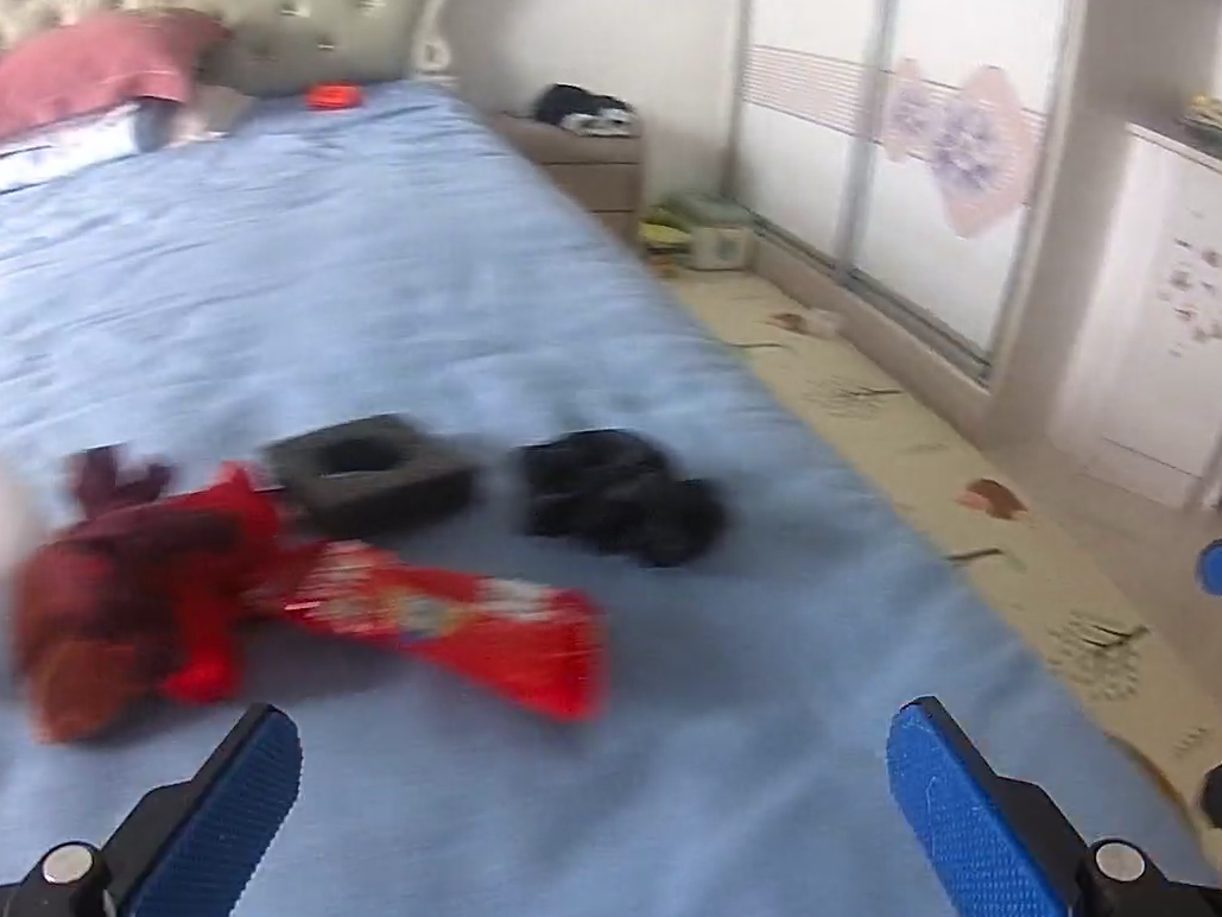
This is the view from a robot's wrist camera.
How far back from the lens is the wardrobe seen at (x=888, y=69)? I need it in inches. around 54.5 inches
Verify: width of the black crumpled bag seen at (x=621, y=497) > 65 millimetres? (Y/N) Y
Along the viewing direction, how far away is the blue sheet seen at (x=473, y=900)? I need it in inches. around 6.3 inches
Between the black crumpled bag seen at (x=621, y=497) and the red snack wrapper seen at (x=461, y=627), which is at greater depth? the black crumpled bag
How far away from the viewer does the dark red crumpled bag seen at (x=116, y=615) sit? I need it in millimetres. around 177 millimetres
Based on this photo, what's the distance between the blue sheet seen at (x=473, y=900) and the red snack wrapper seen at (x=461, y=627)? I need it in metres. around 0.079 metres
